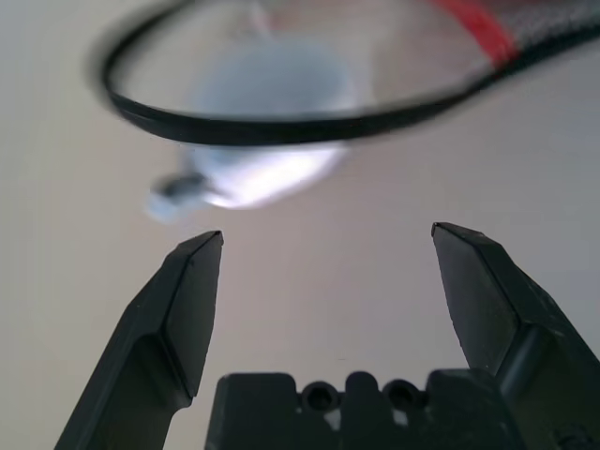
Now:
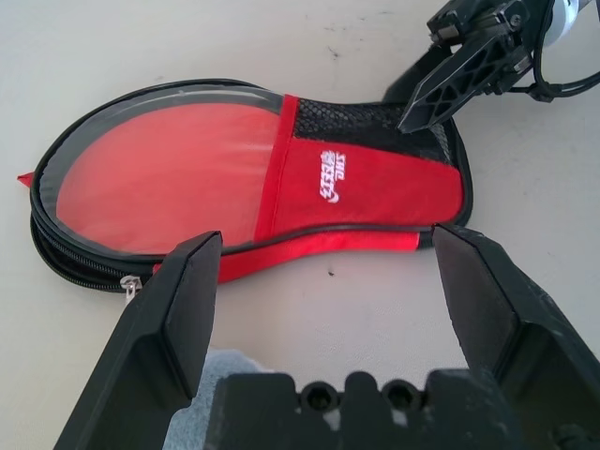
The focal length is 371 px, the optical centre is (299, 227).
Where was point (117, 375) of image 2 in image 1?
on the gripper
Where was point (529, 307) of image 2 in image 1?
on the gripper
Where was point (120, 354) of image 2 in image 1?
on the gripper
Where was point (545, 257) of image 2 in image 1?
out of view
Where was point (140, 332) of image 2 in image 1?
on the gripper
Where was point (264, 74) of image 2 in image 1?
out of view
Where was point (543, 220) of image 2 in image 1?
out of view
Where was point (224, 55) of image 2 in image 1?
out of view
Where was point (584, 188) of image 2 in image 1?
out of view
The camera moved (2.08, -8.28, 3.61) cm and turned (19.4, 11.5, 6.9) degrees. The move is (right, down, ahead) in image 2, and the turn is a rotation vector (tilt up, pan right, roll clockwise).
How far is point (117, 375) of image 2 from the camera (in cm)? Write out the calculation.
Match in image 1: it moves with the camera, so can't triangulate
Estimated depth ≈ 6.7 cm
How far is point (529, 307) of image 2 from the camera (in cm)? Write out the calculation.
Match in image 1: it moves with the camera, so can't triangulate
Estimated depth ≈ 7.5 cm
